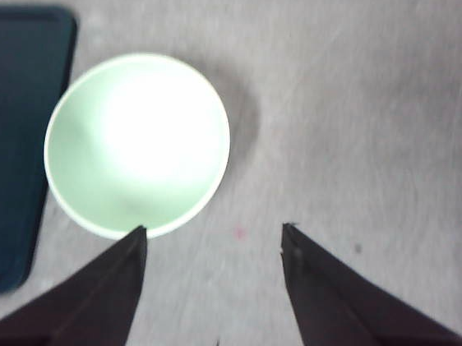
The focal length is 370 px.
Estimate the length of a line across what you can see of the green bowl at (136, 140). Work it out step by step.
Actual span ≈ 13.4 cm
Edge pixels: (44, 145), (228, 145)
Span in pixels = 228 − 44 = 184 px
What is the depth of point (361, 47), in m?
0.318
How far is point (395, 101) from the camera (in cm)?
30.5
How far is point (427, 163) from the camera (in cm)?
29.3
